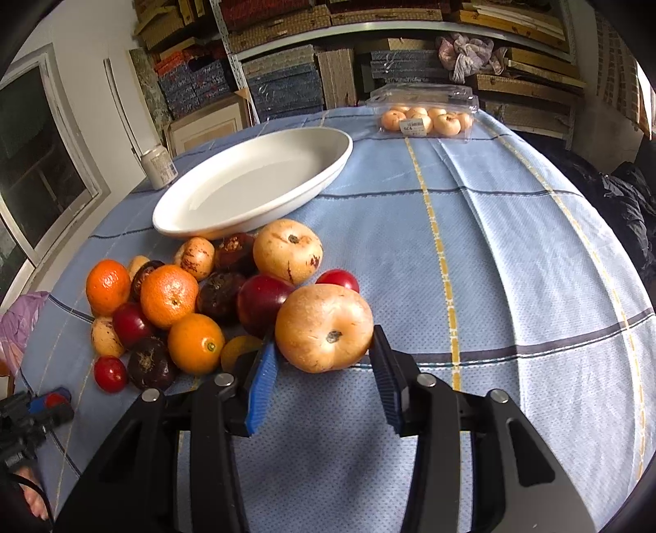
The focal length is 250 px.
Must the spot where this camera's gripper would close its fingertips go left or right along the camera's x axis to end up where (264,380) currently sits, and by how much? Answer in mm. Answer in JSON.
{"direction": "left", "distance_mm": 24}

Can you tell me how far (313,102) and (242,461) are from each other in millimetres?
1420

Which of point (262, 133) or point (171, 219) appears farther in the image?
point (262, 133)

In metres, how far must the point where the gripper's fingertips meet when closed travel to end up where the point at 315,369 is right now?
0.03

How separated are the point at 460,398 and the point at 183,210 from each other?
13.29 inches

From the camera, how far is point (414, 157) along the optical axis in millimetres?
278

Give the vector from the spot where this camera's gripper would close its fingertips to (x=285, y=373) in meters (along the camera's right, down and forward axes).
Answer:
(-0.023, 0.022, 0.004)

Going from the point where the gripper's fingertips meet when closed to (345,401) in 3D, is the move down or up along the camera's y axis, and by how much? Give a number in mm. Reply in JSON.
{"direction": "down", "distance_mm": 31}

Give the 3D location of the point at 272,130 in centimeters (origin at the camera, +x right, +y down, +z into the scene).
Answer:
(-11.8, -31.3, 49.7)

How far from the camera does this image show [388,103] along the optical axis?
0.35 meters

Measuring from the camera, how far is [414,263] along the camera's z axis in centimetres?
16.8

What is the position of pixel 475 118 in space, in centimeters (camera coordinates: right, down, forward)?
(29.6, -29.7, 36.2)

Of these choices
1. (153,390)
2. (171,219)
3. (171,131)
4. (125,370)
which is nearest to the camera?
(153,390)

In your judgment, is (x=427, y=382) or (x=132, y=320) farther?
(x=132, y=320)

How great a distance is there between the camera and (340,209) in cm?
23.0

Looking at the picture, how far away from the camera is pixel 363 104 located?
107.9 centimetres

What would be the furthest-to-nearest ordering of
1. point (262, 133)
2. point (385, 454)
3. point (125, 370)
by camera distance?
point (262, 133)
point (125, 370)
point (385, 454)

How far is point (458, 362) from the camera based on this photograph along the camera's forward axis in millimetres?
115

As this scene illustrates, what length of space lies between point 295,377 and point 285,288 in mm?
51

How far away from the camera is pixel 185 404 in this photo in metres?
0.07

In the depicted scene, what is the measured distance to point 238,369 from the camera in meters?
0.09

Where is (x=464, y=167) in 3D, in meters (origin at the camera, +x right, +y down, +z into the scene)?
(0.164, -0.120, 0.244)

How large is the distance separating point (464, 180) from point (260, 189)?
0.23m

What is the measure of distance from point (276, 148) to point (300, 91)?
1042 millimetres

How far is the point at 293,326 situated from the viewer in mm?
104

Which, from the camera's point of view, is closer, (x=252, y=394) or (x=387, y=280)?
(x=252, y=394)

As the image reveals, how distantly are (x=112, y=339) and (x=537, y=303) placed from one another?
32.1 cm
